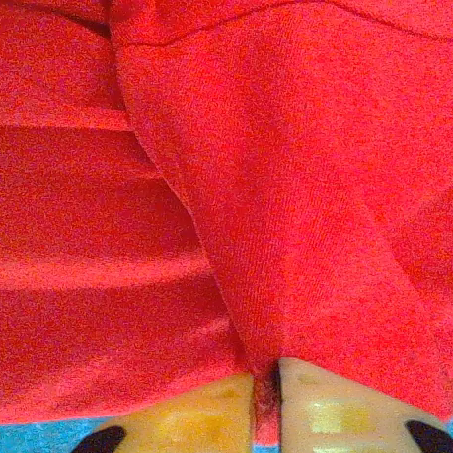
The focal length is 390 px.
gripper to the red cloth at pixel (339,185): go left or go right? right
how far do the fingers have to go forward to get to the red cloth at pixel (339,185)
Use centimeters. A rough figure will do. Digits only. 5
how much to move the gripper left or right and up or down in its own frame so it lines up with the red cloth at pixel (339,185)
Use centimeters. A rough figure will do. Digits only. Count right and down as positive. 2, -3
